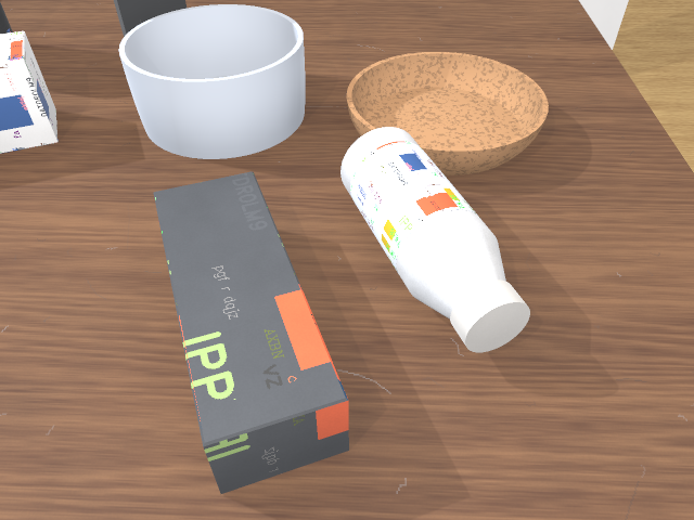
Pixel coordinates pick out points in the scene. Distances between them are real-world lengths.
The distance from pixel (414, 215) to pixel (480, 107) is 18.0 centimeters.
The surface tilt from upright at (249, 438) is 1°.
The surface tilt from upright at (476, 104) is 90°.
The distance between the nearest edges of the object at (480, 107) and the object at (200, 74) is 2.9 centimeters.
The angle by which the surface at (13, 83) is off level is 90°.
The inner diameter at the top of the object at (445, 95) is 12.2 centimeters.
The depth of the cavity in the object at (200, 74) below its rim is 5.1 centimeters.
